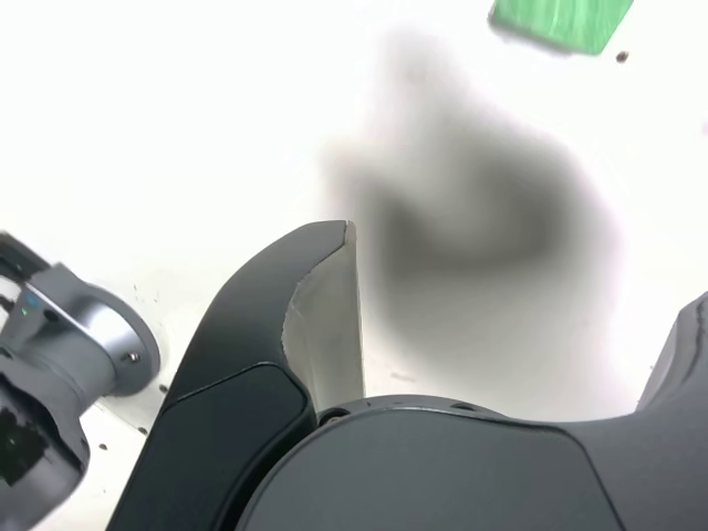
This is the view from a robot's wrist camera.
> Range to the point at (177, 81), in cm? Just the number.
22.9
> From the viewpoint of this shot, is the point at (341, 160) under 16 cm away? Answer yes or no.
no
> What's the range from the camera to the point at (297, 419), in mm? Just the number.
65
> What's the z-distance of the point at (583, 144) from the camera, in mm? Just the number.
199
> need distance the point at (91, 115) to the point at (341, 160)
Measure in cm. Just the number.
15.1
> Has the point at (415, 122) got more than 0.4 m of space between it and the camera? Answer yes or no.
no
